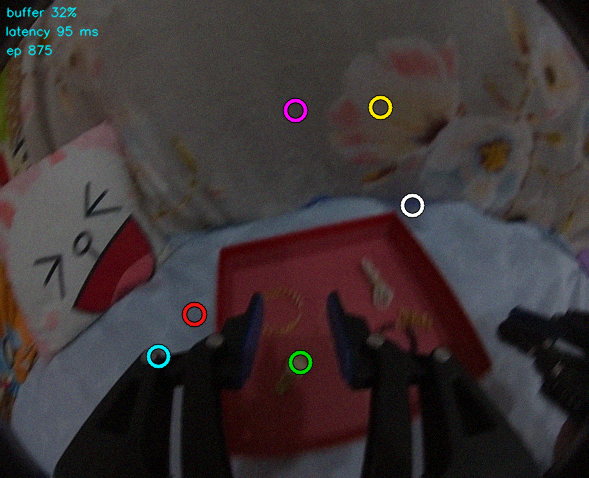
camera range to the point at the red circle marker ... 26.1 cm.
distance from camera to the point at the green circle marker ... 19.7 cm.
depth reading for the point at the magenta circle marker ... 25.0 cm.
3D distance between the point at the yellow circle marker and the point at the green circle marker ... 29.7 cm.
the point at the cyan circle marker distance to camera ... 6.5 cm.
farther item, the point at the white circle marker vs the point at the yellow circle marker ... The point at the white circle marker.
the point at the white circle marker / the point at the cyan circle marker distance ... 34.5 cm.
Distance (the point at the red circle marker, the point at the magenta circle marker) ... 28.9 cm.
